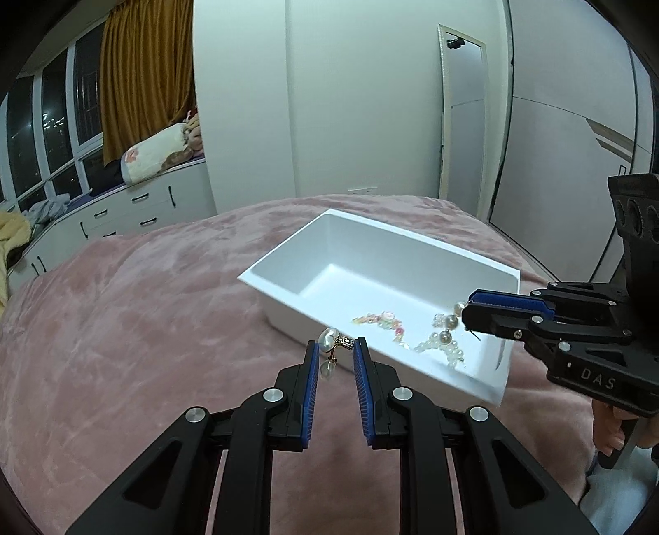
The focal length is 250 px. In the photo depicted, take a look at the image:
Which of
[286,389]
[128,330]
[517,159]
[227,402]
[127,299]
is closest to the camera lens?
[286,389]

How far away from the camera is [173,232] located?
0.554 meters

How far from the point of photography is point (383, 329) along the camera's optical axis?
324 millimetres

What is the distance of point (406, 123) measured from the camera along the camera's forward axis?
3.518ft

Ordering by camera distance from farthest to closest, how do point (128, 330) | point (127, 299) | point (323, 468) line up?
point (127, 299), point (128, 330), point (323, 468)

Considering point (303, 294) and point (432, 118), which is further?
point (432, 118)

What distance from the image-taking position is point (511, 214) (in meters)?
1.370

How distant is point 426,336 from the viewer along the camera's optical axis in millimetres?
313

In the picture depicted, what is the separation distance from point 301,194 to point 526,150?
1433 millimetres

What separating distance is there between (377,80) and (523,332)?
126.5 centimetres

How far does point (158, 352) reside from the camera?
0.939ft

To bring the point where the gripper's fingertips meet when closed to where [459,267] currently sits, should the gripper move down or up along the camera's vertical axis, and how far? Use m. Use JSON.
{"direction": "up", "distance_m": 0.055}

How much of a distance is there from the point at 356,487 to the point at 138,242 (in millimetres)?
699

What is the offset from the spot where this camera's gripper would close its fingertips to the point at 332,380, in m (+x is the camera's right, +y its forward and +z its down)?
(0.000, 0.142, 0.074)

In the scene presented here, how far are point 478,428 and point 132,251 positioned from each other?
699 mm

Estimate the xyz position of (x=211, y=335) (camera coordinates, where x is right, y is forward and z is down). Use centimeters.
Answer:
(-16.7, 31.8, 7.1)

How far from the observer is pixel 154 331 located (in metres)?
0.311

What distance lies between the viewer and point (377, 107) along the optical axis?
99.1cm

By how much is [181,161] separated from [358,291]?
1330 millimetres

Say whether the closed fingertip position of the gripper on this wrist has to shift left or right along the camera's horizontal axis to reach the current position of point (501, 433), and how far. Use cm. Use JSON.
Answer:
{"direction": "right", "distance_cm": 5.2}

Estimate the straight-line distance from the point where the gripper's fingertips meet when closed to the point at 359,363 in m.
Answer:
0.028

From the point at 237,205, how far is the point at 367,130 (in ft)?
2.355

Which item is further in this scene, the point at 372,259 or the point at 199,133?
the point at 199,133

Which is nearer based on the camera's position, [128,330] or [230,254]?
[128,330]

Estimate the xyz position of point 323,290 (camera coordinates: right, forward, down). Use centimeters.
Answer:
(-1.3, 38.7, 1.0)

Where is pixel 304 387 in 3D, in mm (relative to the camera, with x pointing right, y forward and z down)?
(-10, 86, 37)

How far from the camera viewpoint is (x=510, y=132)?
3.686 ft
